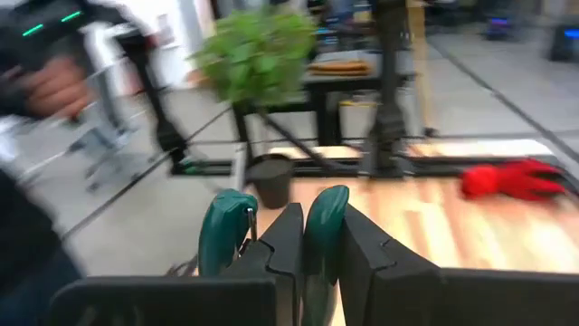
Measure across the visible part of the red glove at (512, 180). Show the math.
True size ≈ 6.9 cm
Edge pixels: (512, 162), (512, 196)
Size in the image = 196 - 162 = 34 px
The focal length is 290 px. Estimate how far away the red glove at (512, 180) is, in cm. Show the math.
Distance = focal length · true size / size in the image = 290 · 6.9 / 34 = 58.9 cm
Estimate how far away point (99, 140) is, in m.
2.68
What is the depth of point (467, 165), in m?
0.71
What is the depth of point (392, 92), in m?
0.65
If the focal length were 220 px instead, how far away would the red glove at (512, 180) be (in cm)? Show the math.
Distance = focal length · true size / size in the image = 220 · 6.9 / 34 = 44.6 cm
